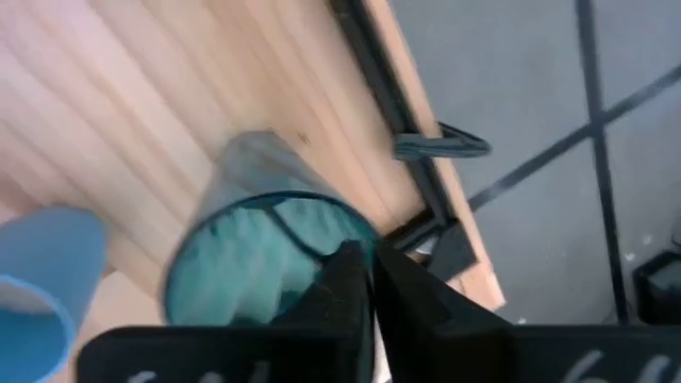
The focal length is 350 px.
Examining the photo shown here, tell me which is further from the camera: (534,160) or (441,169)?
(534,160)

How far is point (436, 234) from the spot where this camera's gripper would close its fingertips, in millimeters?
239

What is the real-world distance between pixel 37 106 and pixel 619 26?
1800 millimetres

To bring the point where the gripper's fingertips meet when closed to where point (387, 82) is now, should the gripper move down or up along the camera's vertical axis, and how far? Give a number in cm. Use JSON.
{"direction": "up", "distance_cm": 10.5}

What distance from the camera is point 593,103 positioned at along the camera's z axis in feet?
4.74

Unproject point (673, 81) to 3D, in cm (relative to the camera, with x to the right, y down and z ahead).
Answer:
(147.8, -49.7, 151.5)

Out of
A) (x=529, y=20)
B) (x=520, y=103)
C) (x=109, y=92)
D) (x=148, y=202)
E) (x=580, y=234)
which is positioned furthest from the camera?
(x=580, y=234)

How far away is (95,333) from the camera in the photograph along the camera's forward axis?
0.964 feet

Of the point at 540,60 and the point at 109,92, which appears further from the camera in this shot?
the point at 540,60

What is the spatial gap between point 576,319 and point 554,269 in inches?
20.27

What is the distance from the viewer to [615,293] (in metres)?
2.06

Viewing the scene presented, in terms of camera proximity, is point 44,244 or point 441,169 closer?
point 44,244

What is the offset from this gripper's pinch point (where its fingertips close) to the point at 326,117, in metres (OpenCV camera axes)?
(-0.020, -0.081, 0.172)

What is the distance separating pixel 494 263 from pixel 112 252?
5.520 feet

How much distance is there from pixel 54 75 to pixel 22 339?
16.6 cm

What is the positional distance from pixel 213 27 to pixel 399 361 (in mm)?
239

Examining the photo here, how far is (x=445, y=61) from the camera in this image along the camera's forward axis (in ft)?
3.91

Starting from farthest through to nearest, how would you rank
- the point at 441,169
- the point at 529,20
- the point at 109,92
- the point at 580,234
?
1. the point at 580,234
2. the point at 529,20
3. the point at 441,169
4. the point at 109,92

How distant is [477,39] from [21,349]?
135.1 cm

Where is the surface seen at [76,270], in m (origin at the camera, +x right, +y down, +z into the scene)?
(-0.151, 0.044, 0.198)

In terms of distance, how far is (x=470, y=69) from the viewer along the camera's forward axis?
1.23 meters

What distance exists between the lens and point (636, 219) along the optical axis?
1838 mm

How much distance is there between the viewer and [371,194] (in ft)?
1.05

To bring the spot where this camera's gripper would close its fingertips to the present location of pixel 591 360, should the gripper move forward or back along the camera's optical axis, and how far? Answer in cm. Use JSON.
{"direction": "back", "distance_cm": 7.3}

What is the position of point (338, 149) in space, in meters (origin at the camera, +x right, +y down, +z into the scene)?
(0.001, -0.038, 0.294)

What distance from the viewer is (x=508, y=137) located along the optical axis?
1.39 meters

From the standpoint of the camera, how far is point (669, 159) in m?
1.71
